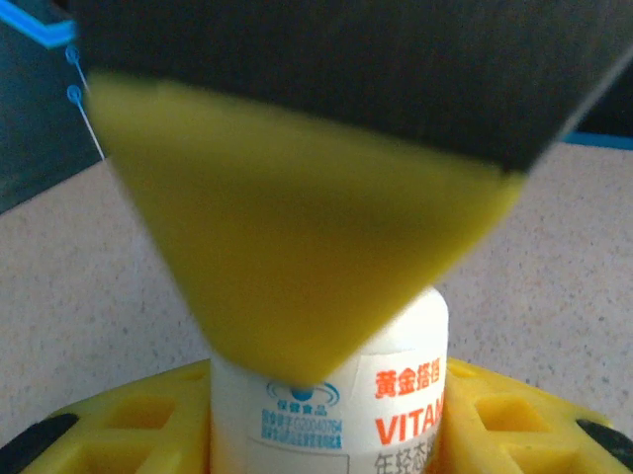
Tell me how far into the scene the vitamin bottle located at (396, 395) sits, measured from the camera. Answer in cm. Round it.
6 centimetres.

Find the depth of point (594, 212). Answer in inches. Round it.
14 inches.

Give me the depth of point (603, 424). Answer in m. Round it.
0.06 metres.

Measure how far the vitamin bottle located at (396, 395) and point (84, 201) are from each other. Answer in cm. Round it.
45 centimetres.

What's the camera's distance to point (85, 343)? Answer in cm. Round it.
27 centimetres.

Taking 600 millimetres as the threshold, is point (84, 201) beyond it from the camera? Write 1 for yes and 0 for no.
0

